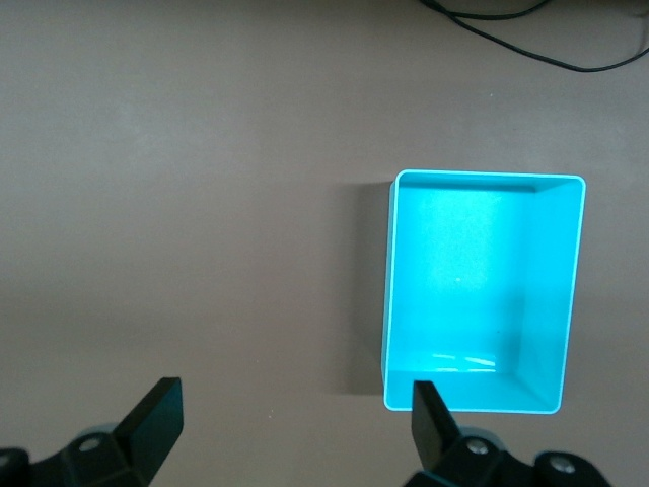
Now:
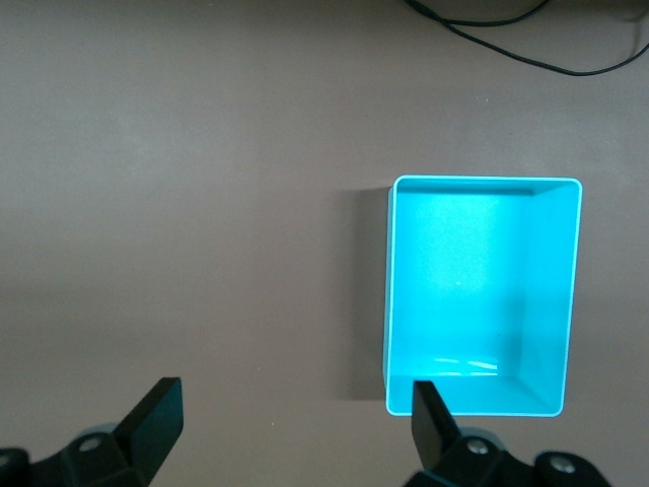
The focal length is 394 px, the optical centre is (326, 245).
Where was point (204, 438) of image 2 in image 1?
[201, 430]
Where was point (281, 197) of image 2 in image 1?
[282, 189]
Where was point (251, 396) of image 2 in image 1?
[249, 389]
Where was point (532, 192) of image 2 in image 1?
[535, 189]
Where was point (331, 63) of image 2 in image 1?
[334, 55]
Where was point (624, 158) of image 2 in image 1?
[628, 156]
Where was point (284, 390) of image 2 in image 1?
[282, 383]
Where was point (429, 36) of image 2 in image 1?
[434, 28]
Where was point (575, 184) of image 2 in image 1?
[578, 181]
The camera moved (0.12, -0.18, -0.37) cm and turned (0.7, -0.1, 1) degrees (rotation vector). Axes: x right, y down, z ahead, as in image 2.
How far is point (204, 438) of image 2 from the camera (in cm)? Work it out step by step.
In image 1: (201, 430)
Lens distortion: small
Corrected for the turn = (201, 430) rotated by (-0.7, 0.1, -1) degrees = (204, 438)
Parallax in x = 204 - 204 = 0 px, too small to triangulate
Depth: about 64.1 cm
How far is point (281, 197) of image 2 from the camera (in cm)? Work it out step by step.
In image 1: (282, 189)
Lens distortion: small
Corrected for the turn = (282, 189) rotated by (-0.7, 0.1, -1) degrees = (282, 195)
Parallax in y = 195 - 197 = -2 px, too small to triangulate
Depth: about 60.0 cm
